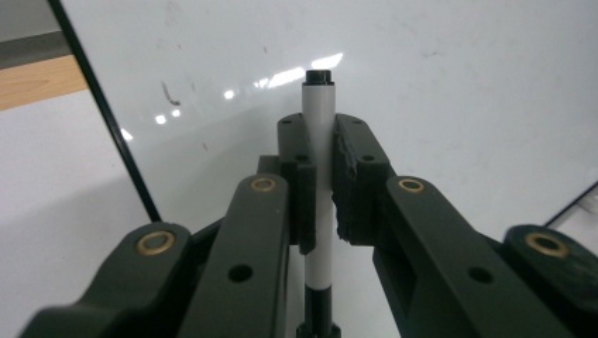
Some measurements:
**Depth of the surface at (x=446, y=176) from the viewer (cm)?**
~16 centimetres

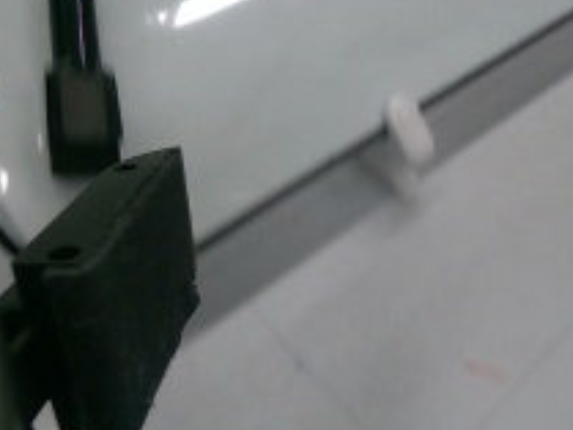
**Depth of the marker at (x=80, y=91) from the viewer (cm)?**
~15 centimetres

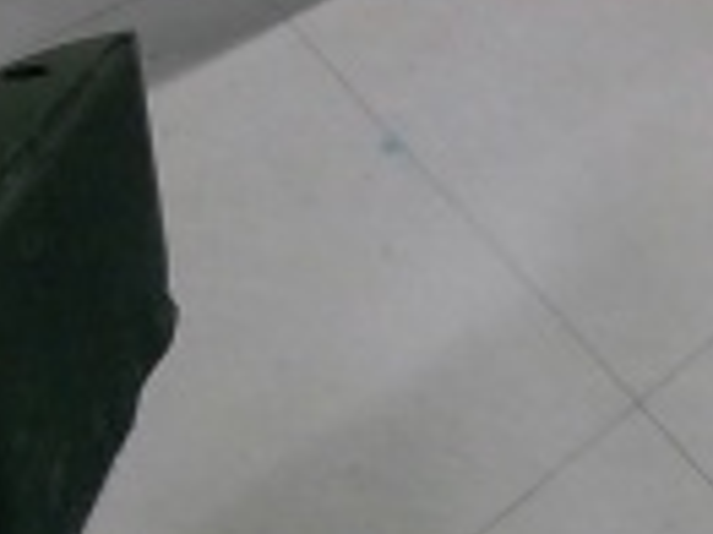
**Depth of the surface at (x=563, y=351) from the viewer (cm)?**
~15 centimetres

